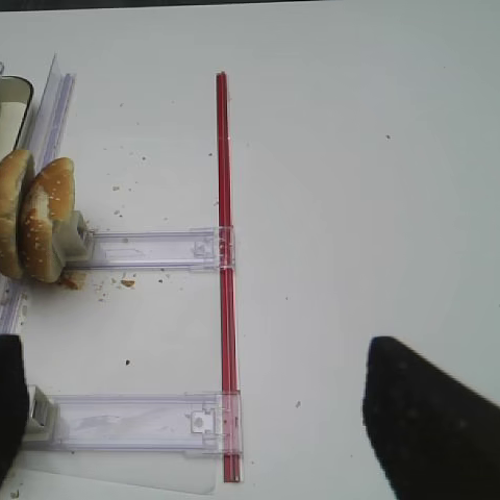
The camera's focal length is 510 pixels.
How much space is there between your fingertips and the bun halves at (28, 216)?
[1] 127 millimetres [2] 247 millimetres [3] 65 millimetres [4] 34 millimetres

[2]

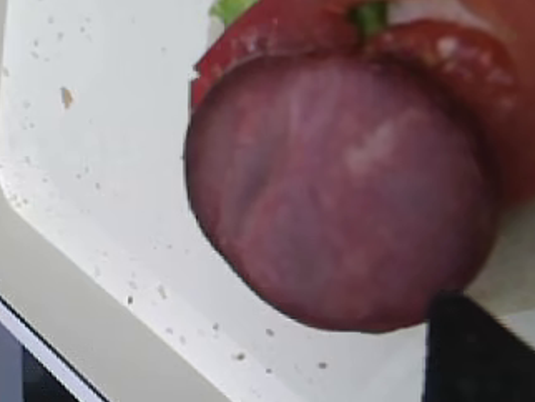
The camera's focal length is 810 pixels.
How much space is there between your fingertips and the tomato slice at (500, 29)?
[1] 149 millimetres [2] 218 millimetres [3] 102 millimetres [4] 70 millimetres

[4]

